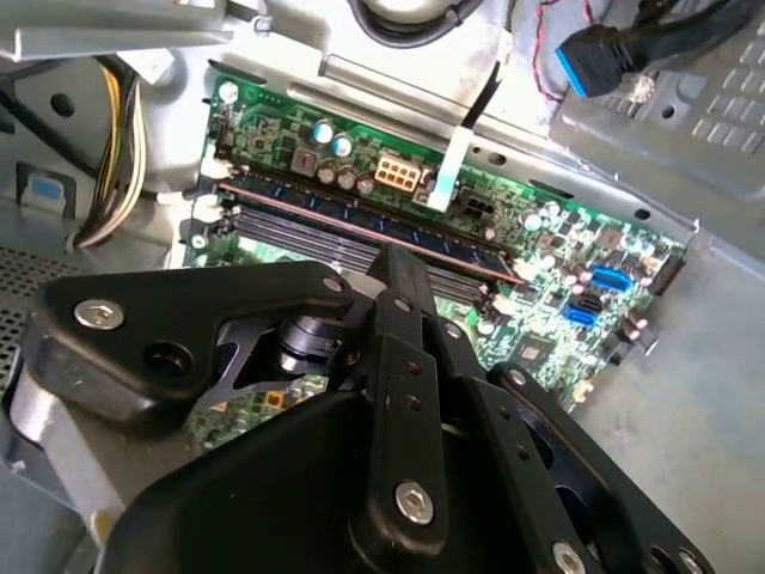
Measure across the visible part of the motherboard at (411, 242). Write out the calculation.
Real span ≈ 24.4 cm
Opposite edges: (204, 163), (655, 335)
Span in pixels = √((655 - 204)² + (335 - 163)²) = 483 px
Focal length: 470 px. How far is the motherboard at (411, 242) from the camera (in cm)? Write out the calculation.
Distance = focal length × real span / span in pixels = 470 × 24.4 / 483 = 23.7 cm
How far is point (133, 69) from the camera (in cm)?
19.4
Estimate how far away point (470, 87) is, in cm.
21.9
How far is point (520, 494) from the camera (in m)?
0.071
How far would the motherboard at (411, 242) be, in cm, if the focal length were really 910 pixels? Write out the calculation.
Distance = focal length × real span / span in pixels = 910 × 24.4 / 483 = 46.0 cm
